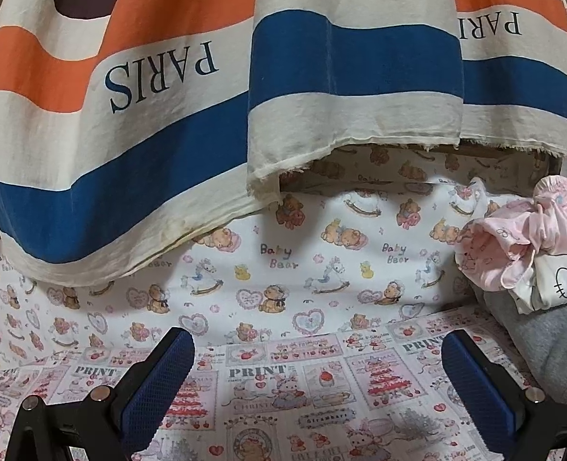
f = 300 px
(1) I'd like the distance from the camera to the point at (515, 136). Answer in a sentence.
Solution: I'd say 254 millimetres.
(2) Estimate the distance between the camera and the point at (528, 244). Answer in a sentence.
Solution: It's 183 millimetres away.
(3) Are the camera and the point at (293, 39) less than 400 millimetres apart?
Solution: Yes.
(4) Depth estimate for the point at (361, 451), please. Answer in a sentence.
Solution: The depth is 153 millimetres.
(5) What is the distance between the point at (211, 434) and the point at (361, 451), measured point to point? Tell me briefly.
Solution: Straight line: 108 millimetres.
